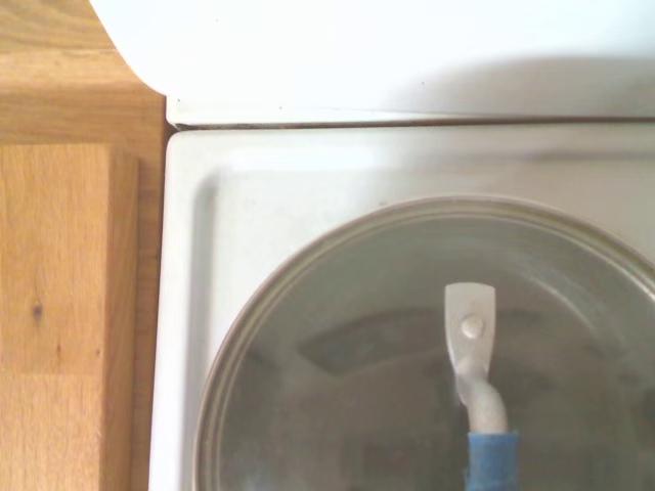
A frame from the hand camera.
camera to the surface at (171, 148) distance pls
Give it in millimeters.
297

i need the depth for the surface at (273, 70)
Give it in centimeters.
24.9

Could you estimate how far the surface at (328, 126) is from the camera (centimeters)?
29.5

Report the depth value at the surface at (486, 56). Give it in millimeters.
233

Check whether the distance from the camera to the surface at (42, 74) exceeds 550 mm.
No

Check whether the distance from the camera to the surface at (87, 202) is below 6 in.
No

